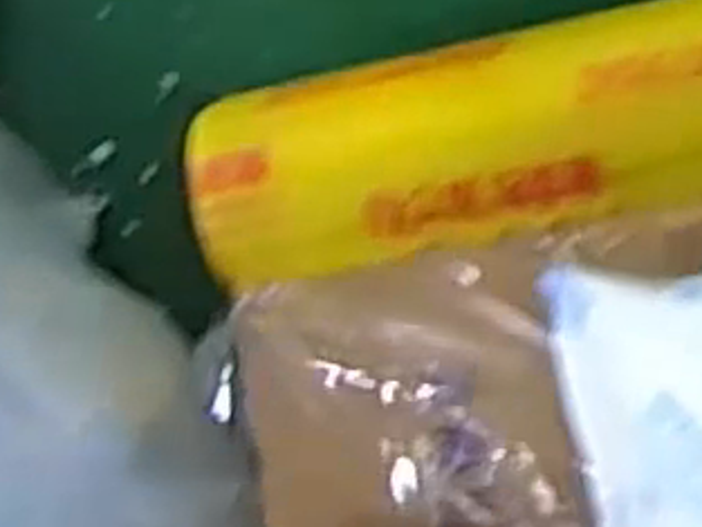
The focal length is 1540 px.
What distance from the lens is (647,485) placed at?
1.354 feet

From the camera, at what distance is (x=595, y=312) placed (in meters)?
0.42

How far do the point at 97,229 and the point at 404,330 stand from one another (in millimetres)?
271

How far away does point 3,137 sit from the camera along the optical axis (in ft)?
2.32

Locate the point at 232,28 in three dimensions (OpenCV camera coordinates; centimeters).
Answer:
(-5.4, -10.8, 72.5)

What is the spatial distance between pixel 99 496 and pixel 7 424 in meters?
0.04

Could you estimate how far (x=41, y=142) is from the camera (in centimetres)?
72.7

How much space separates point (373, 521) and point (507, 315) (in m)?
0.08

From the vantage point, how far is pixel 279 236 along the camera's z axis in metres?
0.61

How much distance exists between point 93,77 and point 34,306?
0.19 metres

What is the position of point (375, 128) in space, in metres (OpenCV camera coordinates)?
(0.010, -0.052, 0.605)

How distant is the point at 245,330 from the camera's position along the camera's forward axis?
1.614 ft

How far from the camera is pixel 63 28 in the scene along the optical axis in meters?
0.73

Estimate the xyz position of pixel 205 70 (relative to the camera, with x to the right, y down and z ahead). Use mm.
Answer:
(-66, -89, 728)

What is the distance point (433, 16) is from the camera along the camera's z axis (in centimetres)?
71.4

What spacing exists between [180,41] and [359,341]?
289mm

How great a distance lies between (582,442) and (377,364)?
0.262 feet

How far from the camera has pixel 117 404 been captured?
57.3 centimetres
